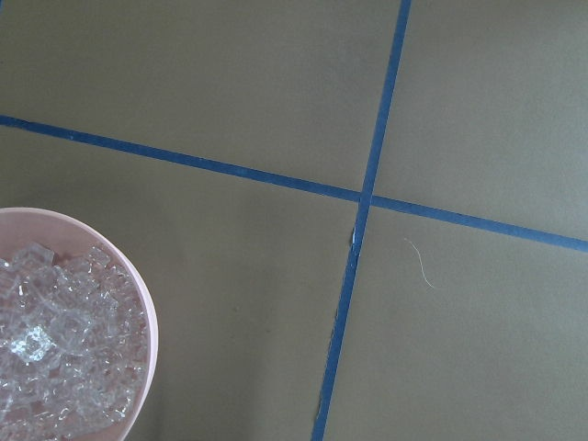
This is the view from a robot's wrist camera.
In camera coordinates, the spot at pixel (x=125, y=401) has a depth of 33.3 cm.
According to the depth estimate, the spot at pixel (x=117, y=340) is 34.3 cm from the camera.
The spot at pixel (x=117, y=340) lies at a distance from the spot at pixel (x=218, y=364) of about 9.0 cm.
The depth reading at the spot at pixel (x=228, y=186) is 40.2 cm.
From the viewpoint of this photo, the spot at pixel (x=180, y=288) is 38.9 cm away.
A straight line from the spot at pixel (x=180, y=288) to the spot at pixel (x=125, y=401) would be 10.2 cm long.
